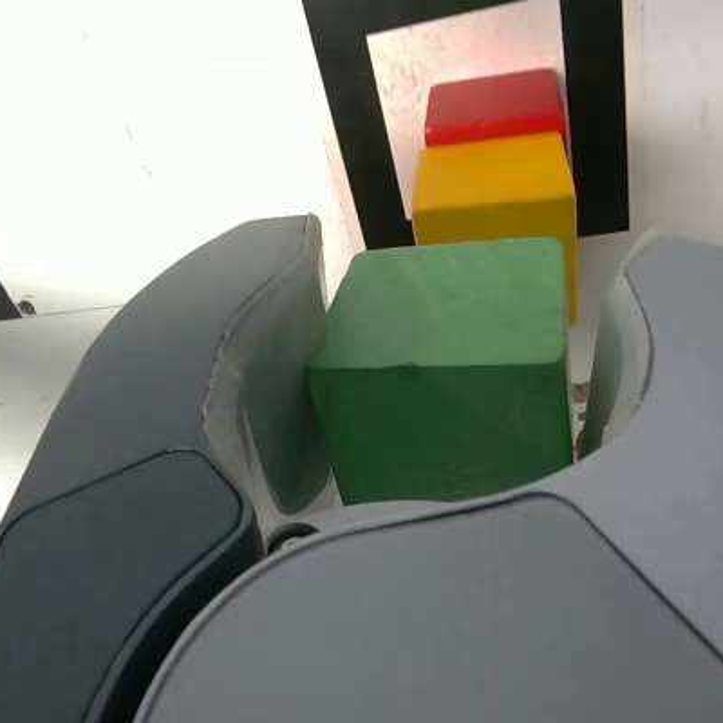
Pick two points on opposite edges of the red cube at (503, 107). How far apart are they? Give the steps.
Real size ≈ 4.2 cm
Endpoints: (427, 107), (564, 107)
Size in the image = 564 − 427 = 137 px
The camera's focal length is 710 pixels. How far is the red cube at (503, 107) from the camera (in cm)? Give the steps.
Depth = focal length × real size ÷ size in the image = 710 × 4.2 ÷ 137 = 21.8 cm
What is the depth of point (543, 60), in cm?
22.9
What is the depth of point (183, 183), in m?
0.277
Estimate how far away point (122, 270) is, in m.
0.306
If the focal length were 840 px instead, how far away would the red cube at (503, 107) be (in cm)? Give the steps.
Depth = focal length × real size ÷ size in the image = 840 × 4.2 ÷ 137 = 25.8 cm
